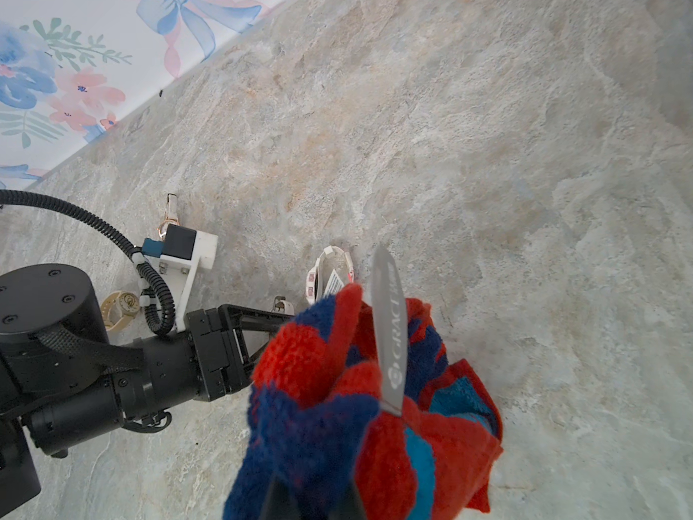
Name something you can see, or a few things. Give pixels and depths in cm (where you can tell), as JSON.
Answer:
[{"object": "rose-gold watch", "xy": [167, 218]}, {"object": "white label", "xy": [334, 282]}, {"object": "grey ribbon tag", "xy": [390, 334]}, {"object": "cloth", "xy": [364, 413], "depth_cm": 7.6}, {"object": "tan watch", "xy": [121, 308], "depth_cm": 42.1}]

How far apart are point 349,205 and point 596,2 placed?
275 millimetres

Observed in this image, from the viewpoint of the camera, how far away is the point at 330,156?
1.286 feet

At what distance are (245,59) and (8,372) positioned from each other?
0.46 metres

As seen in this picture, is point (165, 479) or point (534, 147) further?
point (165, 479)

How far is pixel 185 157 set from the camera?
0.49 metres

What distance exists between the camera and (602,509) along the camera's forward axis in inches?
9.23

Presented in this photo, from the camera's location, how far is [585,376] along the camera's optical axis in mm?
257

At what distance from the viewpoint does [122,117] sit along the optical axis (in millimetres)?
610

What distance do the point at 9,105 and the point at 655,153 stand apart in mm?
874

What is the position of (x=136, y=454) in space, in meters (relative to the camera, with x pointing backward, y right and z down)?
(-0.387, -0.256, 0.221)

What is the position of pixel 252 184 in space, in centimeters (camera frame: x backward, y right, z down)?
(-42.6, -12.1, -8.9)

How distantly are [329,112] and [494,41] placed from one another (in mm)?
180

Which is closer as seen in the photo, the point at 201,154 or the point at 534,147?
the point at 534,147

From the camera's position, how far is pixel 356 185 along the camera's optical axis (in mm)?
369

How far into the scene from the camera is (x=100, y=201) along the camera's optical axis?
0.55m

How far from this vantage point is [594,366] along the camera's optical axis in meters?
0.26

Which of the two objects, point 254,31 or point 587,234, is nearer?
point 587,234
